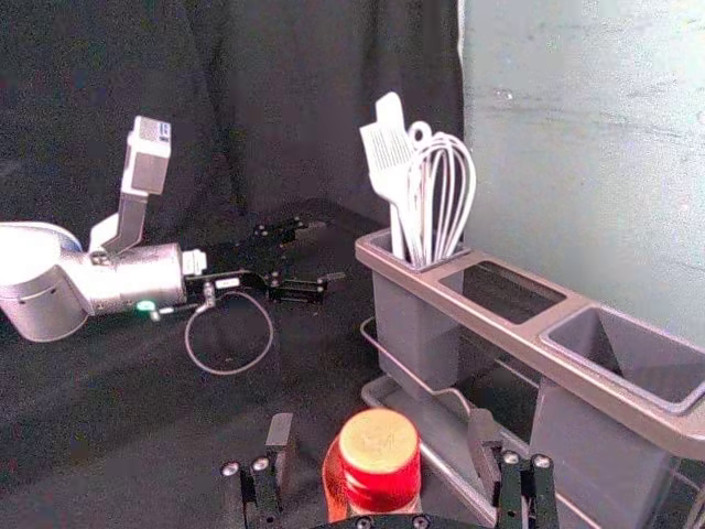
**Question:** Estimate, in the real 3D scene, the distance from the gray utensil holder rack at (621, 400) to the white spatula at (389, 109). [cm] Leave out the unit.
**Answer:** 23.6

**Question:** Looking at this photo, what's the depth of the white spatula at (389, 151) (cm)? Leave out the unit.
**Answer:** 29.5

